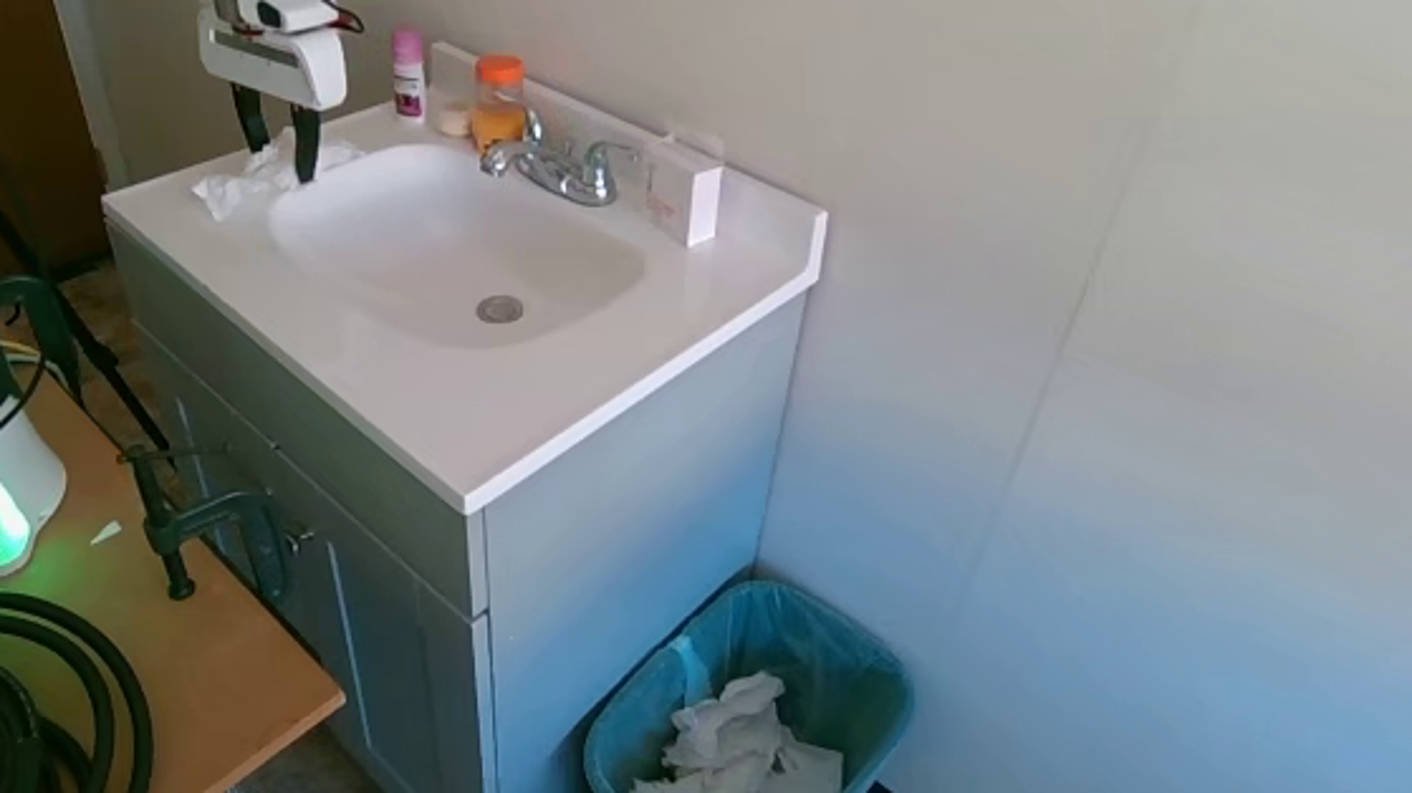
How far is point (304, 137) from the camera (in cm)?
104.1
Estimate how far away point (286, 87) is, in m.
1.008
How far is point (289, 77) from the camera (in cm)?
99.9
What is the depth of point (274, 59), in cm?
100.3
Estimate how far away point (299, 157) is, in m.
1.058
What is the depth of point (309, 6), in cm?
96.4
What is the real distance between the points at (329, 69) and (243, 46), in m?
0.117
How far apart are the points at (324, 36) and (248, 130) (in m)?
0.180
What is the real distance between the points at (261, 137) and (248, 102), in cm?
4.4
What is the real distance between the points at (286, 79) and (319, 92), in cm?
4.7
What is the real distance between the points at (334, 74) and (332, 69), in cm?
0.6
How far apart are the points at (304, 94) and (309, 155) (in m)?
0.083
